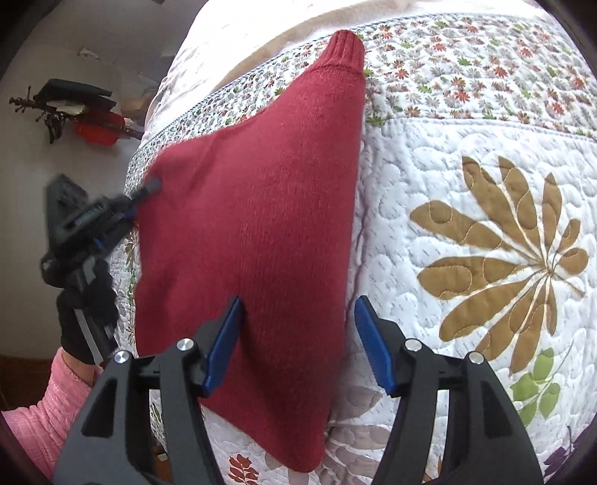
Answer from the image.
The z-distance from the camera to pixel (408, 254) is 5.3 in.
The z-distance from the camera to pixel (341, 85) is 5.0 in.
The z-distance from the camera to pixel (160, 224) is 8.3 in.
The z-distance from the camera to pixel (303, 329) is 4.6 in.
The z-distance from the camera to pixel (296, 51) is 8.3 in.
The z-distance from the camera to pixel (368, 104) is 6.4 in.
